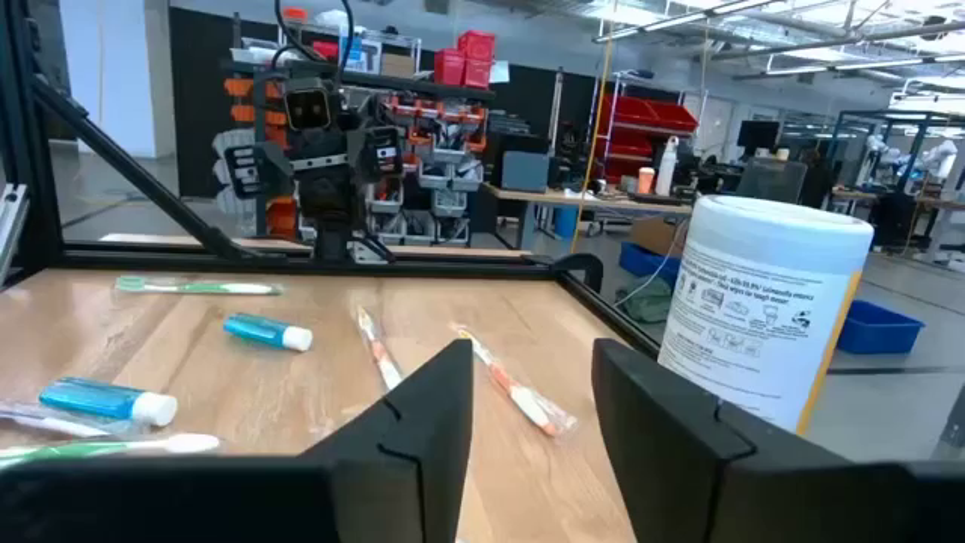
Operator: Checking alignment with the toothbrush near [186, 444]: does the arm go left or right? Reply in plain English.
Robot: Horizontally, the toothbrush near [186, 444] is offset from the gripper to the left.
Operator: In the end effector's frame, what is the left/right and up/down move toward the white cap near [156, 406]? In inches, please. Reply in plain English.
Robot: To line the gripper up with the white cap near [156, 406] in its own frame, it should move 10.1 in left and 6.4 in down.
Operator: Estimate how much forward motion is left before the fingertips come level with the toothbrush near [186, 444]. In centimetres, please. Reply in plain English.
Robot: The remaining forward travel before the fingers are even with the toothbrush near [186, 444] is 18.0 cm.
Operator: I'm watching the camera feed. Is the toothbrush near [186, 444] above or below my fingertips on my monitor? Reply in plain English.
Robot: The toothbrush near [186, 444] appears below the fingertips in the image.
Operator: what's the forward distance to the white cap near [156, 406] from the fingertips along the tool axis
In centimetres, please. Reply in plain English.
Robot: Projected onto the approach axis, the distance from the fingertips to the white cap near [156, 406] comes to 20.5 cm.
